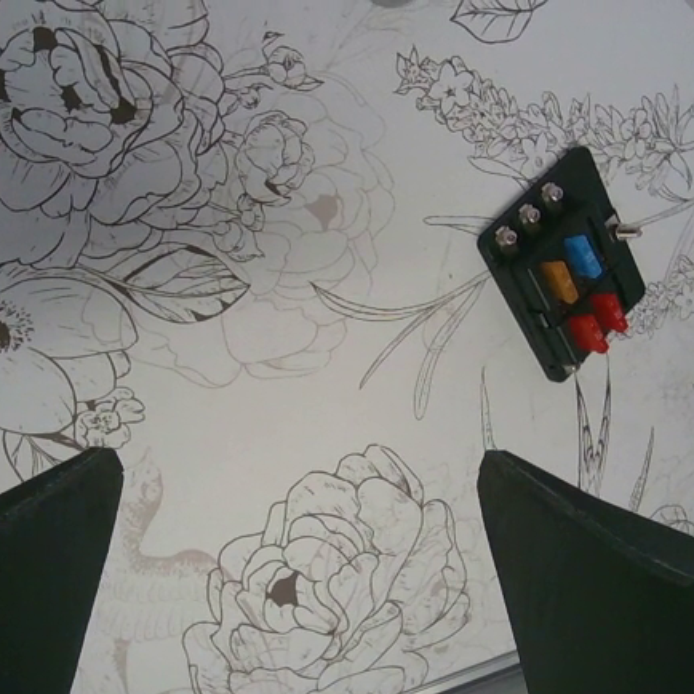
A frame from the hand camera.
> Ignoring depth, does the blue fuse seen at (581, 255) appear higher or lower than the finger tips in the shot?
higher
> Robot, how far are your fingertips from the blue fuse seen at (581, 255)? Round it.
18 cm
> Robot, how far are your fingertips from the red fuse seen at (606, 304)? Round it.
19 cm
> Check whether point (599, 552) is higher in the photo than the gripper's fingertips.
no
